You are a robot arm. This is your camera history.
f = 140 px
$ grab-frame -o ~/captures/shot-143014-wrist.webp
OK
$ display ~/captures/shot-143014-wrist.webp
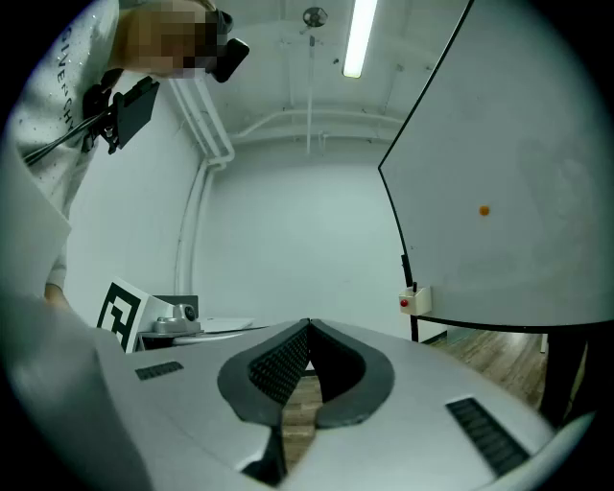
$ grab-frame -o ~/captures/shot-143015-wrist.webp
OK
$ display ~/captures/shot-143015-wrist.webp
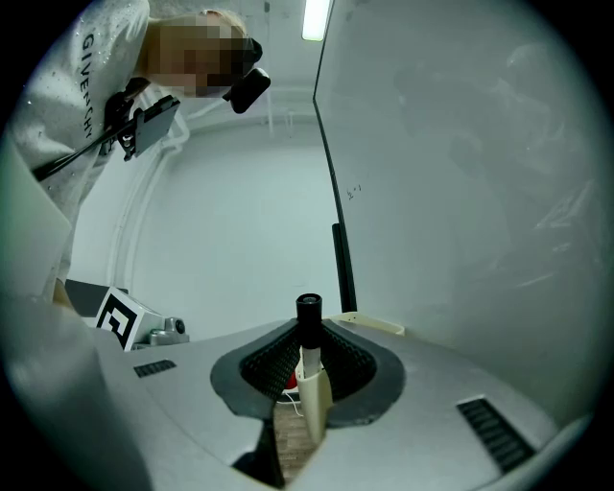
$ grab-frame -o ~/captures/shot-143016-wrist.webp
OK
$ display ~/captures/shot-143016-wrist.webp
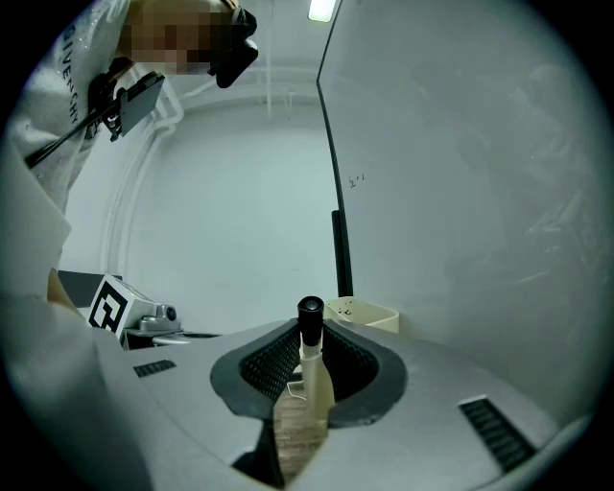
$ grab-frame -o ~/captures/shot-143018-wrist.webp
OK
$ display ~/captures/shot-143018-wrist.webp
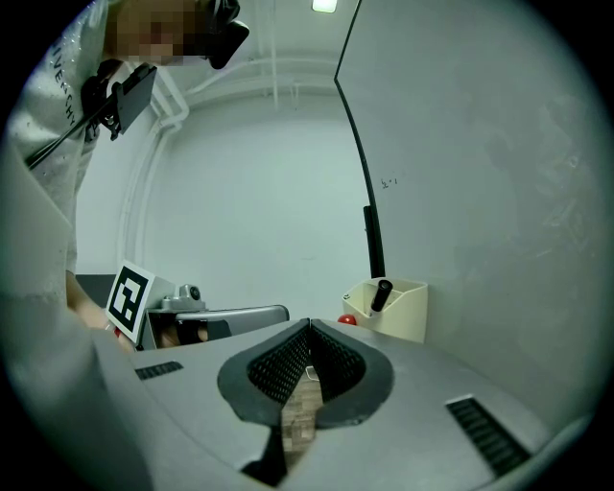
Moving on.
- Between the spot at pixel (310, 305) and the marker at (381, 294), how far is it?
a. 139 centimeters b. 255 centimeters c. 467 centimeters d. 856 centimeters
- a
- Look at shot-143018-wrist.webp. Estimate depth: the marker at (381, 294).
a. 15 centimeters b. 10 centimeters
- a
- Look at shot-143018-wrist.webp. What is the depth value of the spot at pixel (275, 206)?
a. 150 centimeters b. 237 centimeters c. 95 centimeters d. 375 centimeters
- a
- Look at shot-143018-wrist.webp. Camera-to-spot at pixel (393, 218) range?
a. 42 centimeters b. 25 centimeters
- b
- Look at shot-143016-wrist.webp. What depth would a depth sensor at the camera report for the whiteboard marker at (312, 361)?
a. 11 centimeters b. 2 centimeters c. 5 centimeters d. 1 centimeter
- a
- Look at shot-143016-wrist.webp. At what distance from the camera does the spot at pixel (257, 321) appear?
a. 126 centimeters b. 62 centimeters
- a
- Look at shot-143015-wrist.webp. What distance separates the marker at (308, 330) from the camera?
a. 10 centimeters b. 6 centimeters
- a
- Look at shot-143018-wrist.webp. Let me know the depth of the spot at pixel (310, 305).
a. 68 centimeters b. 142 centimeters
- b
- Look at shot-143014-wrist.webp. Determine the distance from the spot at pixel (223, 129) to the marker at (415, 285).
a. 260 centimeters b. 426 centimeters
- a
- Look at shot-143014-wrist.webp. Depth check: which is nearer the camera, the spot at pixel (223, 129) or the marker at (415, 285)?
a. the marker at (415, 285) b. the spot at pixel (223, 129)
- a
